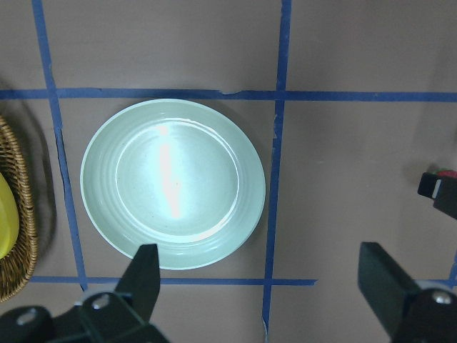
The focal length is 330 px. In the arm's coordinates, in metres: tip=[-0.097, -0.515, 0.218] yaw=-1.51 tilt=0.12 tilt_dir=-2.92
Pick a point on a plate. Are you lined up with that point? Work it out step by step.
Plate: at (173, 178)
Where the gripper would land: (245, 147)
Error right in the image: about -0.079 m
Error up in the image: about -0.038 m
Image right, in the arm's axes = (cos(yaw), sin(yaw)) = (cos(-1.51), sin(-1.51)) = (0.061, -0.998)
Image up, in the arm's axes = (-sin(yaw), cos(yaw)) = (0.998, 0.061)
Move = error right * image right + error up * image up = -0.079 * (0.061, -0.998) + (-0.038) * (0.998, 0.061) = (-0.043, 0.077) m
Goal = tip + move = (-0.097, -0.515) + (-0.043, 0.077) = (-0.140, -0.438) m
Length of the move = sqrt((-0.043)^2 + 0.077^2) = 0.088 m
Lined up (within 0.02 m)? 0.088 >= 0.02, so no
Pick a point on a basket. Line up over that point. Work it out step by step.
Basket: at (18, 264)
Where the gripper would land: (245, 147)
Error right in the image: about -0.269 m
Error up in the image: about -0.137 m
Image right, in the arm's axes = (cos(yaw), sin(yaw)) = (cos(-1.51), sin(-1.51)) = (0.061, -0.998)
Image up, in the arm's axes = (-sin(yaw), cos(yaw)) = (0.998, 0.061)
Move = error right * image right + error up * image up = -0.269 * (0.061, -0.998) + (-0.137) * (0.998, 0.061) = (-0.153, 0.260) m
Goal = tip + move = (-0.097, -0.515) + (-0.153, 0.260) = (-0.250, -0.255) m
Length of the move = sqrt((-0.153)^2 + 0.260^2) = 0.302 m
Lined up already (within 0.02 m)? 0.302 >= 0.02, so no
